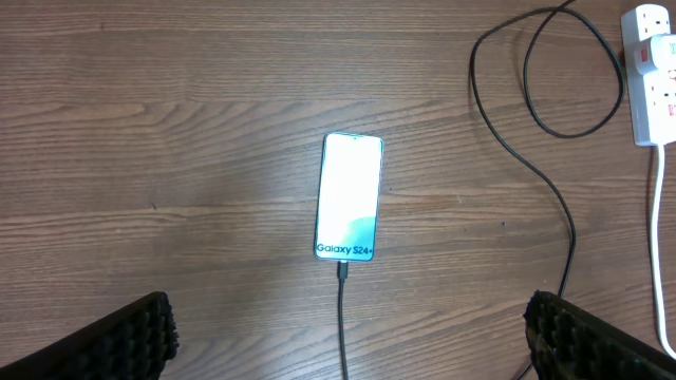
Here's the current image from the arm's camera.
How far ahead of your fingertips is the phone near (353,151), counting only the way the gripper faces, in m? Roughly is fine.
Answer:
Approximately 0.34 m
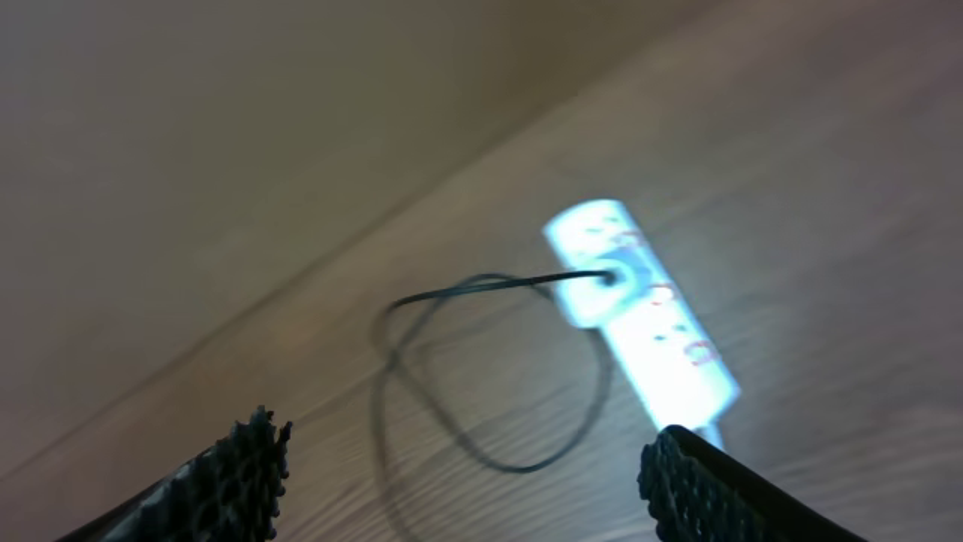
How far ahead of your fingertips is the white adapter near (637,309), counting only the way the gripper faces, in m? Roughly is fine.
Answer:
Approximately 0.29 m
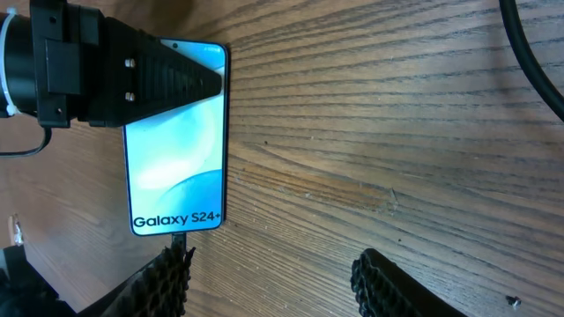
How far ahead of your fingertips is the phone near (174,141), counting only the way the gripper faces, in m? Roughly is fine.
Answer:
Approximately 0.14 m
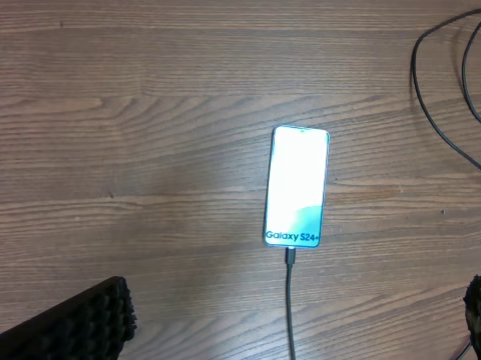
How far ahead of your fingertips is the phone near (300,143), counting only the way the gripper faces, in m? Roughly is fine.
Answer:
Approximately 0.34 m
